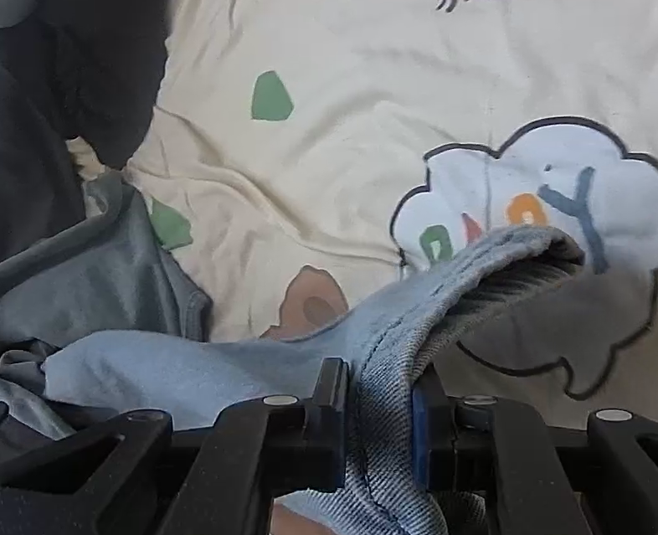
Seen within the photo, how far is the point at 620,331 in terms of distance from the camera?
27.3 centimetres

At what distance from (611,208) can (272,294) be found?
278 millimetres

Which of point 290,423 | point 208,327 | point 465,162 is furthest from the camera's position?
point 208,327

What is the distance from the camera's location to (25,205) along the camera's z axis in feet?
2.37

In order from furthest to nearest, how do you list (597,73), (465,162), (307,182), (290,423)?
(307,182)
(465,162)
(597,73)
(290,423)

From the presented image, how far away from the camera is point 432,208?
363 mm

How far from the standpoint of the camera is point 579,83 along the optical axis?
0.28 metres

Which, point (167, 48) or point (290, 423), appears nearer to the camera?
point (290, 423)

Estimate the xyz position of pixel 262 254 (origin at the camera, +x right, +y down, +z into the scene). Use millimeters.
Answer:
(-52, -10, 491)

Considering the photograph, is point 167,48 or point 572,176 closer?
point 572,176

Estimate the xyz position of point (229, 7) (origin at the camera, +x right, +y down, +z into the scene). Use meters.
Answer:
(-0.090, -0.225, 0.509)

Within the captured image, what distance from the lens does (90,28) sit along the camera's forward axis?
58.0cm

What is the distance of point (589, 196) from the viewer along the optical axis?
0.929 feet

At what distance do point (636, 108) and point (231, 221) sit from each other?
34.3cm

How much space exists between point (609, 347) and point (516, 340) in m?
0.05

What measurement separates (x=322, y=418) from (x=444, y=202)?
0.882ft

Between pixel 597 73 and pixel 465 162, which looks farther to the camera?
pixel 465 162

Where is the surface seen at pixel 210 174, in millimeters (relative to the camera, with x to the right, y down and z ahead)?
(-103, -80, 533)

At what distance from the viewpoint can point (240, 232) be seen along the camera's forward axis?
20.10 inches

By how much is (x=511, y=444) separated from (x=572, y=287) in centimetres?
22.9

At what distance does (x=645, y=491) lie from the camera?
6.5 centimetres

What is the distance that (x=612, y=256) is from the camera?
274 mm

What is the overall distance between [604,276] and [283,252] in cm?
25.5
